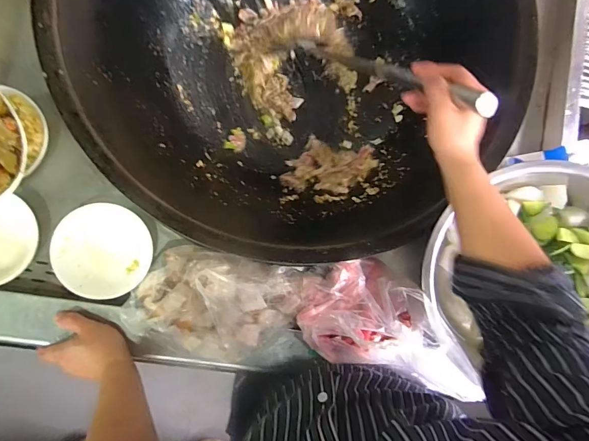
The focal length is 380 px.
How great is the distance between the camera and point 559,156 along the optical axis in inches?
27.30

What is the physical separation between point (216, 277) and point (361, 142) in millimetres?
478

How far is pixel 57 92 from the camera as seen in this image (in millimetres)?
572

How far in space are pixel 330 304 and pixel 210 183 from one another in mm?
322

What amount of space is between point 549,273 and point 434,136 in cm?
20.0

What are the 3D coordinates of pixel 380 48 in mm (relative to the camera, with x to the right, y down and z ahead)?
(201, -405, 887)

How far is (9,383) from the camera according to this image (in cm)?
142.7

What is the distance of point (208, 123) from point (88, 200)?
0.961 feet

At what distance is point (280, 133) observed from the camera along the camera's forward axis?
0.873 m

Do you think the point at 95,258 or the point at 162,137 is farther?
the point at 162,137

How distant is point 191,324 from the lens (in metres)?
0.585

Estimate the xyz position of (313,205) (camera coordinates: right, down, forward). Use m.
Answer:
(0.037, -0.031, 0.754)

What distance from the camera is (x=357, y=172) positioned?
31.95 inches

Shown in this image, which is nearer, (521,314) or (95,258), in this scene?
(521,314)

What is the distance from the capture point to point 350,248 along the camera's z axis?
62.7 cm

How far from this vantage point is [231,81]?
0.876 metres

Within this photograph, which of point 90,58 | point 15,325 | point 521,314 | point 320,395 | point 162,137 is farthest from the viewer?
point 162,137

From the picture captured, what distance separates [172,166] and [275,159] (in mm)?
244

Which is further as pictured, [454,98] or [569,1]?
[569,1]

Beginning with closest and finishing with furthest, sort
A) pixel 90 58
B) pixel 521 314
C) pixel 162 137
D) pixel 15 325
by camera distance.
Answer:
pixel 521 314
pixel 15 325
pixel 90 58
pixel 162 137

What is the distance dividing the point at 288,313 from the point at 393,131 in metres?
0.479

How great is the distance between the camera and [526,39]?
67.3cm

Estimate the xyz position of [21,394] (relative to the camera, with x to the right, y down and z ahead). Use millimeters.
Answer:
(-1025, 653, 1437)
